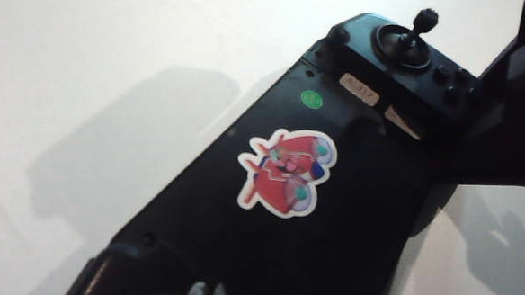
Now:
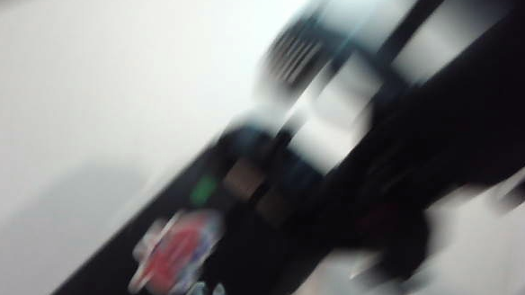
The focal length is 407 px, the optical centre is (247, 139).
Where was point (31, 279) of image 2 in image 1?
[113, 194]
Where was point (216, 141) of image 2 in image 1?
[325, 37]
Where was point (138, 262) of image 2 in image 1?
[247, 172]
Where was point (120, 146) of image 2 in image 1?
[205, 47]
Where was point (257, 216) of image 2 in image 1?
[386, 128]
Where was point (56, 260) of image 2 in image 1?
[141, 174]
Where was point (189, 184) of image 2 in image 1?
[298, 86]
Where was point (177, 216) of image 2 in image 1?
[287, 124]
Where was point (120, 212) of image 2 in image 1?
[211, 123]
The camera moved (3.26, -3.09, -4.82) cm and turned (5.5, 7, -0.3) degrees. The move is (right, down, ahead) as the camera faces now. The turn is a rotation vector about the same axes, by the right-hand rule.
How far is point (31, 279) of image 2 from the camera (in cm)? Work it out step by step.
Match in image 1: (113, 194)
Lens distortion: small
Without the rotation = (113, 194) rotated by (-5.5, -7, 0.3) degrees = (52, 237)
Shift in y = 237 - 279 = -42 px
Pixels from centre = 237 - 139 = 98 px
Depth = (focal length * move down - pixels from centre * move ahead) / shift = (407 * (-3.09) - 98 * (-4.82)) / (-42) = (-1257.63 - (-472.36)) / (-42) = -785.27 / (-42) = 18.7 cm
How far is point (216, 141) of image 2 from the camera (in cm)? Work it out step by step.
Match in image 1: (325, 37)
Lens distortion: small
Without the rotation = (325, 37) rotated by (-5.5, -7, 0.3) degrees = (274, 79)
Shift in y = 79 - 141 = -62 px
Pixels from centre = 79 - 139 = -60 px
Depth = (focal length * move down - pixels from centre * move ahead) / shift = (407 * (-3.09) - (-60) * (-4.82)) / (-62) = (-1257.63 - 289.2) / (-62) = -1546.83 / (-62) = 24.9 cm
